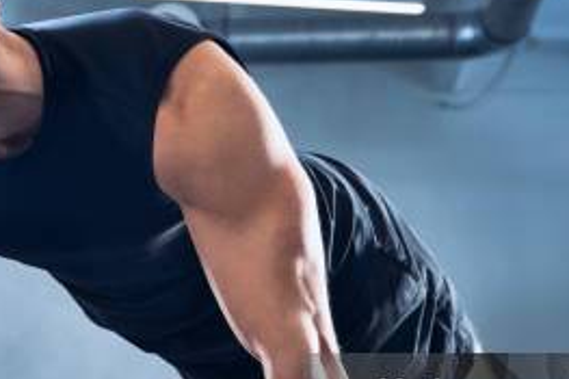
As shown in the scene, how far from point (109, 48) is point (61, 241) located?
22cm

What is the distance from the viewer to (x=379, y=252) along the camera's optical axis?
1.96 m

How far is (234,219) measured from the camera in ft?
5.07

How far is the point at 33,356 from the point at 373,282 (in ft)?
15.8

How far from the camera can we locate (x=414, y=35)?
6140 millimetres

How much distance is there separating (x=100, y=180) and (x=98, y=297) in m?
0.25

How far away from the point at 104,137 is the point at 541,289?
5482mm

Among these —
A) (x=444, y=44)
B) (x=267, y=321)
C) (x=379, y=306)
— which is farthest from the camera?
(x=444, y=44)

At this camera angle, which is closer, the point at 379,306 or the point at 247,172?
the point at 247,172

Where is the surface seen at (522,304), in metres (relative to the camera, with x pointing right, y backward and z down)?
(1.04, -6.89, 0.51)

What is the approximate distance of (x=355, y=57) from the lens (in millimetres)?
6215

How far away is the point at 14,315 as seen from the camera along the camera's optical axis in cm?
661

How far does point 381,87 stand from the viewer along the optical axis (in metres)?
7.12

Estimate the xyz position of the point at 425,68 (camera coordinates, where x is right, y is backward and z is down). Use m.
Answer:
(0.63, -7.12, -0.55)

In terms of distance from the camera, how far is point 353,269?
1.92 metres

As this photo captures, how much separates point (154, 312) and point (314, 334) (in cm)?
35

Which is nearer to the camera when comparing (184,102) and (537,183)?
(184,102)

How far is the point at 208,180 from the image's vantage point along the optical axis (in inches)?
61.2

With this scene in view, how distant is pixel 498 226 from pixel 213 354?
517 centimetres

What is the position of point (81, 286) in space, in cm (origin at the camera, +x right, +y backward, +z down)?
(-24, -182, 11)

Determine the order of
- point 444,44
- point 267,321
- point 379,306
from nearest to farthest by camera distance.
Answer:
1. point 267,321
2. point 379,306
3. point 444,44

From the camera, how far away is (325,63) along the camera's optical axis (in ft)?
21.8
